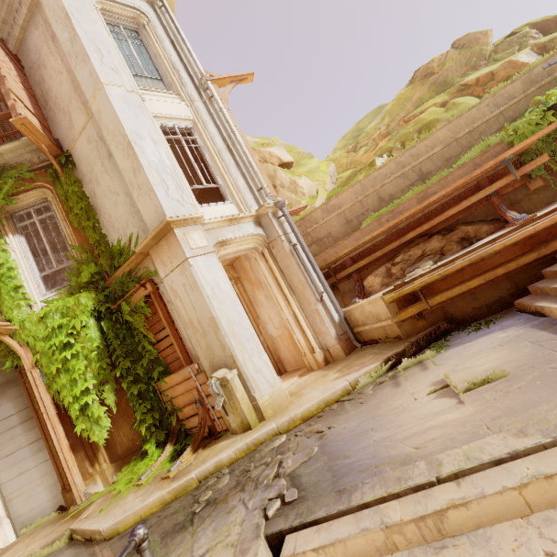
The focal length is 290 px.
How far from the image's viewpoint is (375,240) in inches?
349

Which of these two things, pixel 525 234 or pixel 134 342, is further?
pixel 134 342

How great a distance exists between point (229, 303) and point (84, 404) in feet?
14.4

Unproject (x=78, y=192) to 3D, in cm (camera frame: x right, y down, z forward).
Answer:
(-540, -233, 807)

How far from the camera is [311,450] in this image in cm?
382

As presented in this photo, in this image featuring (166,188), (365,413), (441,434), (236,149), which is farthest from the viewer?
(236,149)

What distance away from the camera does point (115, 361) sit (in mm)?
7406

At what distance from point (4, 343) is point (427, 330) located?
973 centimetres

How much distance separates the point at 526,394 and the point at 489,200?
624 centimetres

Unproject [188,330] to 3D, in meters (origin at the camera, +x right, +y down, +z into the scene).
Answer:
(-1.96, 1.15, 6.43)

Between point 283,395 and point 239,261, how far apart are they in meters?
4.83

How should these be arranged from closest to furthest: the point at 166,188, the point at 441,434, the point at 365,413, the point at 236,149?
the point at 441,434, the point at 365,413, the point at 166,188, the point at 236,149

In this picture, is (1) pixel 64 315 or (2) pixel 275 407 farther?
(1) pixel 64 315

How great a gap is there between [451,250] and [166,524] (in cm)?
777

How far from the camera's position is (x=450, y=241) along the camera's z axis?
24.5ft

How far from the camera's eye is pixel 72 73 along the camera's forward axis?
7.85 meters

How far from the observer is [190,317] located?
635 centimetres

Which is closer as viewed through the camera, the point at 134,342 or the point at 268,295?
the point at 134,342

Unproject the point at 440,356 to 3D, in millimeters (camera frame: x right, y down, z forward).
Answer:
(2695, 1296, 4806)

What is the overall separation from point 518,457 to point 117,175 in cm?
875

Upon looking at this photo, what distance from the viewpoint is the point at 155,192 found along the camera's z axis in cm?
661

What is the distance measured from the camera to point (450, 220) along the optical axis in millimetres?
7908

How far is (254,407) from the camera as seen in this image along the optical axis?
18.8ft
